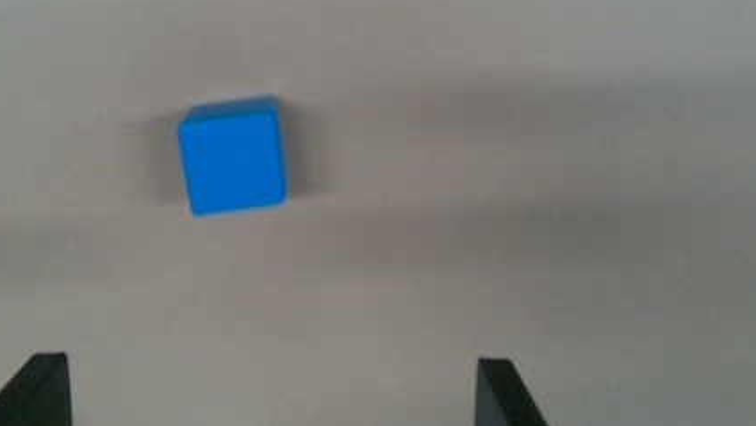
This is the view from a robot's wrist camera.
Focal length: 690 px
| sideways and up-down end effector shift to the blue block (millimeters) | left: 37, up: 30 |
| the blue block camera range (millimeters) | 348 |
